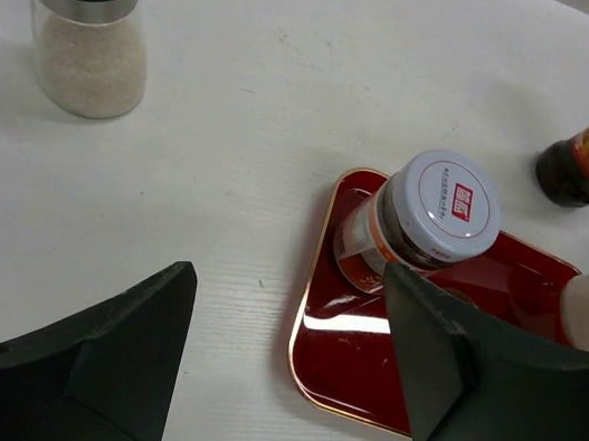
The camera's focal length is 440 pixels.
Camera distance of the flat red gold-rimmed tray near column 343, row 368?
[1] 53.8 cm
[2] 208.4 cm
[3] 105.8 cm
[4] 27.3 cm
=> [4] 27.3 cm
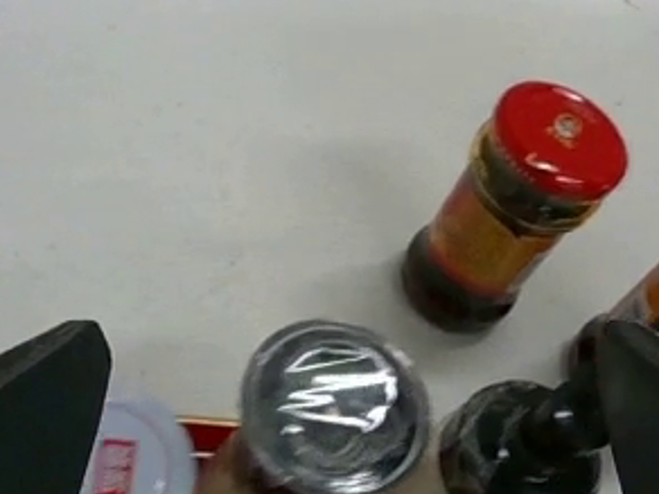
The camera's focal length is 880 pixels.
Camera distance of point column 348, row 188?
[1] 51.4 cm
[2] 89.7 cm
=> [1] 51.4 cm
